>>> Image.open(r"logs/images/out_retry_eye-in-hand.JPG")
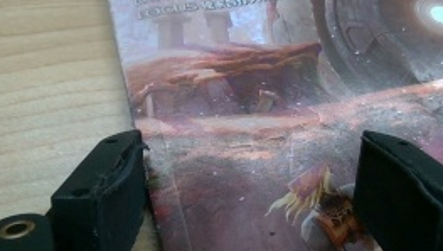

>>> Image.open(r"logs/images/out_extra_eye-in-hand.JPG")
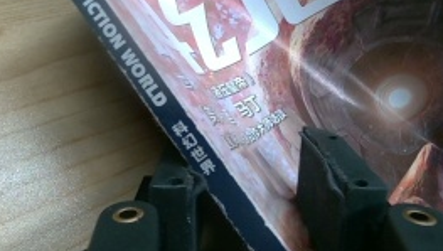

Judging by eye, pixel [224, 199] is 0.076 meters from the camera.
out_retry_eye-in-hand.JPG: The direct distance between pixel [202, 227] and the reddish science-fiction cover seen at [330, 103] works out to 0.055 meters.
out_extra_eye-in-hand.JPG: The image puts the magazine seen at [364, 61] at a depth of 0.148 meters.
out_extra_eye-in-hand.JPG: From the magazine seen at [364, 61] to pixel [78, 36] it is 0.109 meters.
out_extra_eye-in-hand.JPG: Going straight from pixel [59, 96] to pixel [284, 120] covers 0.072 meters.
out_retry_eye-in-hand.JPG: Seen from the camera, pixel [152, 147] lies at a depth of 0.099 meters.
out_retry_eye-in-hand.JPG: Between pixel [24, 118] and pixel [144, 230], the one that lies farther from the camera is pixel [24, 118].
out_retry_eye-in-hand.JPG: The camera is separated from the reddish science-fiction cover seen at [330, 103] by 0.113 meters.
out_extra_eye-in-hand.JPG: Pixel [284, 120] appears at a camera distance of 0.126 meters.
